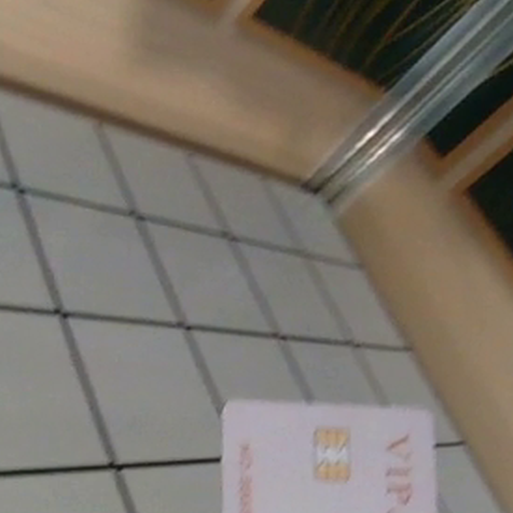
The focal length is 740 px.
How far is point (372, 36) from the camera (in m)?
0.673
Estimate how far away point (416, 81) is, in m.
0.729
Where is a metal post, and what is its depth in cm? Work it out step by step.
Location: (504, 45)
Opposite edges: (455, 23), (498, 68)
Apparent size = √((498 − 455)² + (68 − 23)²) = 62 px
True size ≈ 5.9 cm
Distance from the camera = focal length × true size ÷ apparent size = 740 × 5.9 ÷ 62 = 70.4 cm
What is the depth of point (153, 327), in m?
0.478
